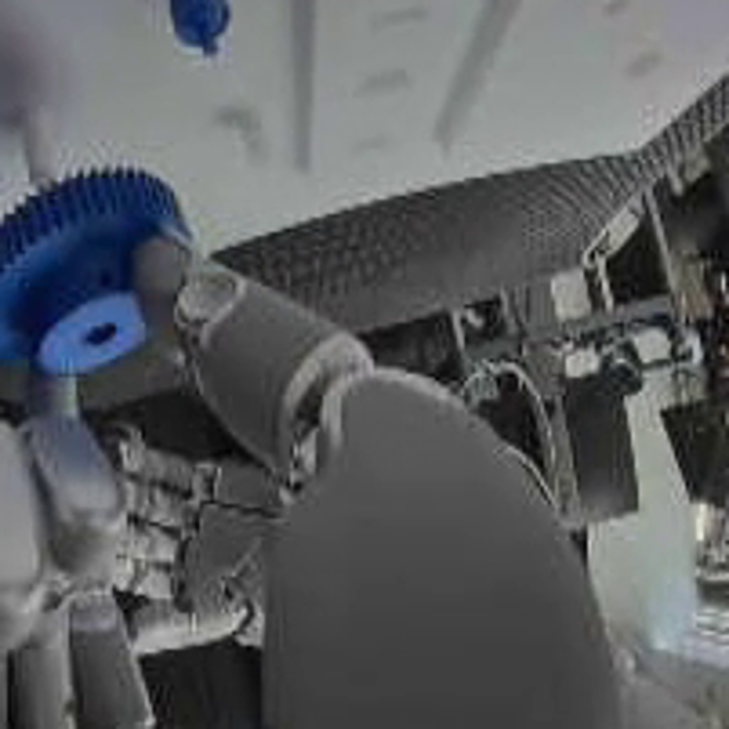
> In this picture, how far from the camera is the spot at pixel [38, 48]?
9.8 cm
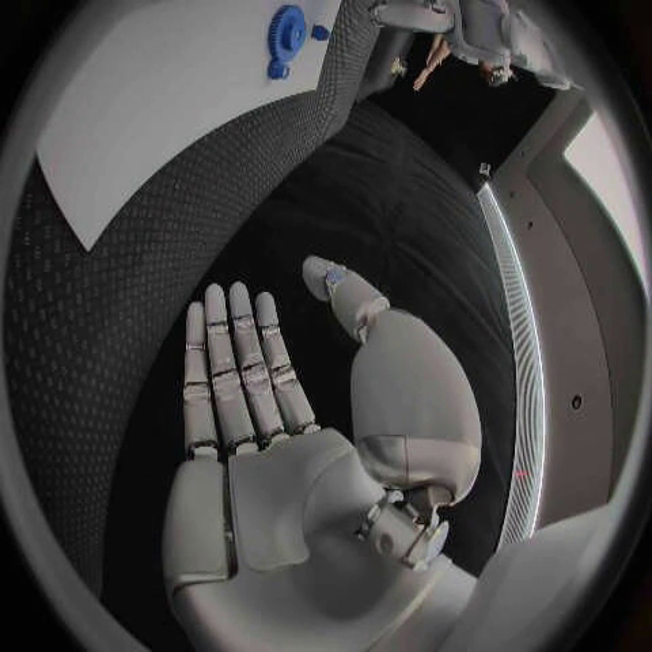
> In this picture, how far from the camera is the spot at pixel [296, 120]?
25.1 cm
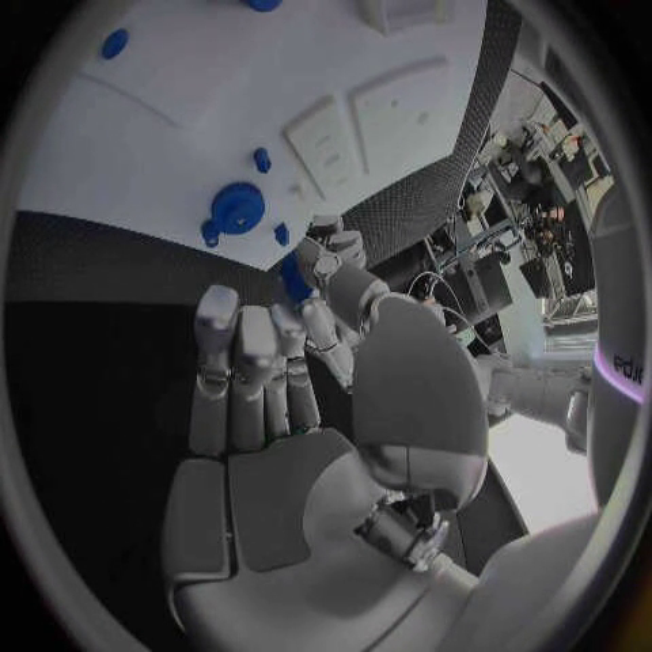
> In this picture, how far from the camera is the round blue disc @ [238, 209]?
16.3 cm
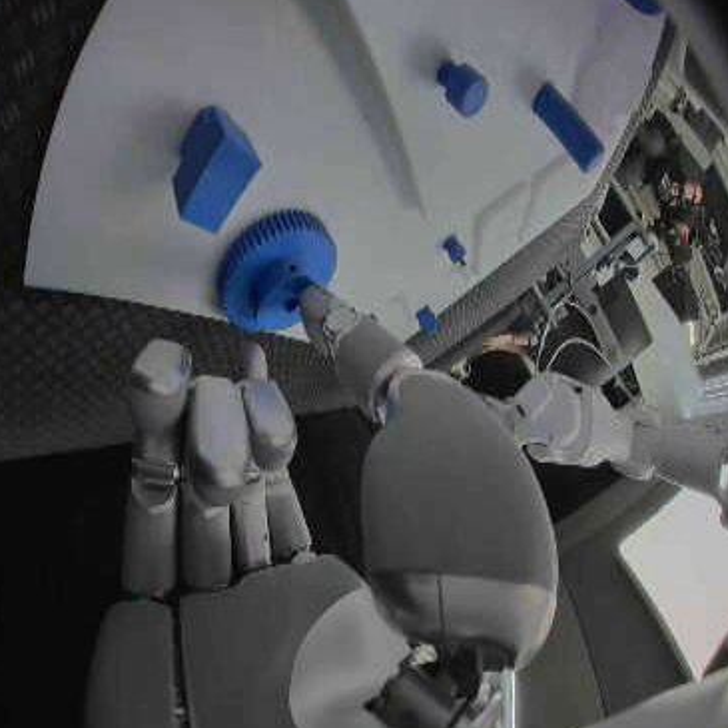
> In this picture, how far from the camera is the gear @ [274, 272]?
10.7 cm
